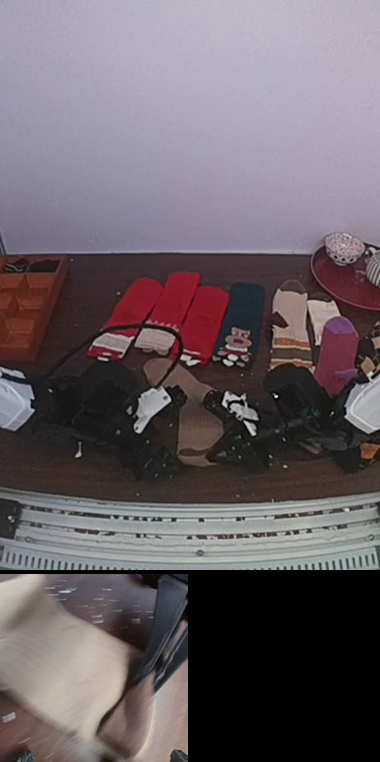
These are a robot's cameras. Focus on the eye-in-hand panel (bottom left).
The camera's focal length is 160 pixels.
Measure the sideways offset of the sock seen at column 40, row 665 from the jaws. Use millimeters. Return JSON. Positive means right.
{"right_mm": -48}

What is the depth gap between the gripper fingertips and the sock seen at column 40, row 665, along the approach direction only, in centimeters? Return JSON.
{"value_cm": 4.5}

